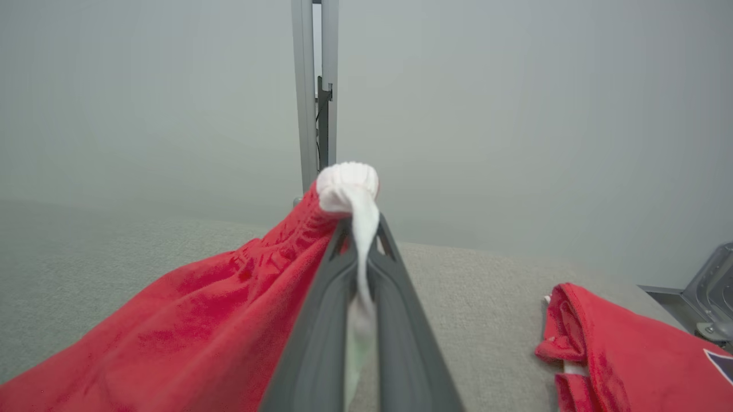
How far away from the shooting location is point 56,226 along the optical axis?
324 millimetres

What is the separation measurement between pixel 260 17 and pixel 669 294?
4.050 ft

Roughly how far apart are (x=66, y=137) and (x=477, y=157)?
3.267ft

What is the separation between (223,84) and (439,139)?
467 mm

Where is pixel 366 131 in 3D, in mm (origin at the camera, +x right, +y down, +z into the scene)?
(3, -208, 602)

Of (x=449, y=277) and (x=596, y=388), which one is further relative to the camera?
(x=449, y=277)

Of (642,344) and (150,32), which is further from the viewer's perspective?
(150,32)

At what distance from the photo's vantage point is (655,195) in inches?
24.05

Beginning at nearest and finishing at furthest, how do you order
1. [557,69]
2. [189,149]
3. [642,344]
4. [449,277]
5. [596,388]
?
[596,388], [642,344], [449,277], [557,69], [189,149]

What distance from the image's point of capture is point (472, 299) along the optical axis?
0.270 metres

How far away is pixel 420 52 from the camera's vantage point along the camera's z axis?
0.516m

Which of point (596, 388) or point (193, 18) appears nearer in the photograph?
point (596, 388)

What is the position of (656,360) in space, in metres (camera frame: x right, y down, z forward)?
(0.211, 0.098, 0.187)

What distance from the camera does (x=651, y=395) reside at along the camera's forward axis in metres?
0.161

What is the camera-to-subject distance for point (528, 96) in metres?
0.536

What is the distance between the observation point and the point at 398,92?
0.556 metres

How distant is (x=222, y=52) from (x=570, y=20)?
645 millimetres

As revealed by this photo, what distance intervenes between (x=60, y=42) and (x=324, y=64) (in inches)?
22.39

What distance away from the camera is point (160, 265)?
27.8 centimetres

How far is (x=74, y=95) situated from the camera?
60.1 cm

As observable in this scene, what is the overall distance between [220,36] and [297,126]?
0.702ft

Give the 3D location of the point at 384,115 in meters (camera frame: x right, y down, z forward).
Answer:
(0.040, -0.233, 0.581)

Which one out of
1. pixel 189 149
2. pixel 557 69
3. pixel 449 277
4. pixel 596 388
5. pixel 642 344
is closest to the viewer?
pixel 596 388
